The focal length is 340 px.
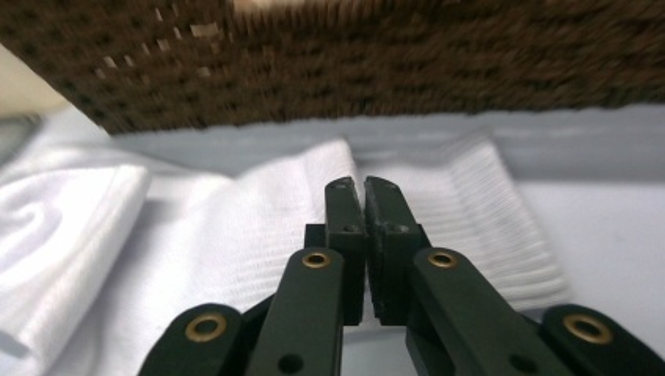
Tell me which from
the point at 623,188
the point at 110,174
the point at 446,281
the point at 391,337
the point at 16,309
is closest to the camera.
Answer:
the point at 446,281

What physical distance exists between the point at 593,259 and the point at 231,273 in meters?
0.120

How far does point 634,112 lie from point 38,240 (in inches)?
11.04

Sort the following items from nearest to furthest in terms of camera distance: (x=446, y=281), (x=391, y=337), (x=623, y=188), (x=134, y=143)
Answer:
(x=446, y=281) → (x=391, y=337) → (x=623, y=188) → (x=134, y=143)

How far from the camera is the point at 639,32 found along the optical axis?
11.4cm

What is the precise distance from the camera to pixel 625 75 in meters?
0.123

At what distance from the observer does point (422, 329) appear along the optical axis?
7.2 centimetres

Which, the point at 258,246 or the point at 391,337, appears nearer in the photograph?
the point at 391,337

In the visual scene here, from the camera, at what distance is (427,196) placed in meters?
0.125

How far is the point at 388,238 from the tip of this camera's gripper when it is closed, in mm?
36

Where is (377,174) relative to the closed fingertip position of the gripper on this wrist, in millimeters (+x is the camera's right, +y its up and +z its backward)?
(11, 14, -32)

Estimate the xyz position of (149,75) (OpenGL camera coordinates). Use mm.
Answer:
(-98, 62, -184)

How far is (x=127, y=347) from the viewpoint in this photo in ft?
0.383

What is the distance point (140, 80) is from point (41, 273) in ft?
0.354

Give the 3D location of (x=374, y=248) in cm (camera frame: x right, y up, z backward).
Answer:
(1.1, -1.5, -8.4)

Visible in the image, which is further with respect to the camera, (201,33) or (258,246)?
(201,33)

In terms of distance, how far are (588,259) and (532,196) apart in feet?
0.090

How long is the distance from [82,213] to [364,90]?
0.515ft

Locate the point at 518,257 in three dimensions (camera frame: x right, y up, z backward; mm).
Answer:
(53, -20, -96)

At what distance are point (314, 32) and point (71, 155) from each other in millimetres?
189

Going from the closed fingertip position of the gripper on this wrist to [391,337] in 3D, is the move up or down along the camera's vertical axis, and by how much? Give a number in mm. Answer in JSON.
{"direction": "down", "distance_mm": 31}

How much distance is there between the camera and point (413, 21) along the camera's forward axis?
0.130 meters

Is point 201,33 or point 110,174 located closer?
point 201,33

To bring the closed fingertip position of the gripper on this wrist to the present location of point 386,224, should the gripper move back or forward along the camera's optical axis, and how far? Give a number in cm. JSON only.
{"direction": "back", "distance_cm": 3.3}

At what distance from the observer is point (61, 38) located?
0.172m

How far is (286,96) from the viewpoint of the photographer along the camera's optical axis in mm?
173

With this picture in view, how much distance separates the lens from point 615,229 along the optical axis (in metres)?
0.109
